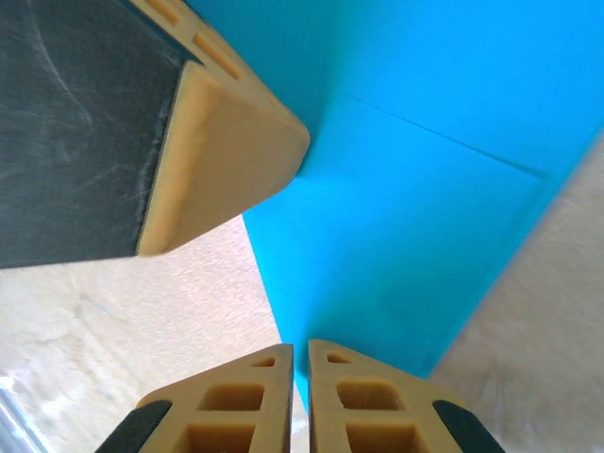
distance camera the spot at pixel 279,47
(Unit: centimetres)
Close to 8.7 cm.

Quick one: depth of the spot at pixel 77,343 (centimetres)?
Approximately 17.6 cm.

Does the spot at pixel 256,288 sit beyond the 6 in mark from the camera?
No.

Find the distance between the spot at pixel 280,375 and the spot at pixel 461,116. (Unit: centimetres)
My estimate is 6.1 cm.

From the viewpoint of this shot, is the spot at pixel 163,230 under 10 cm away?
Yes.

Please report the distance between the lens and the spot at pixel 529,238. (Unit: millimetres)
The spot at pixel 529,238 sits about 70 mm away.

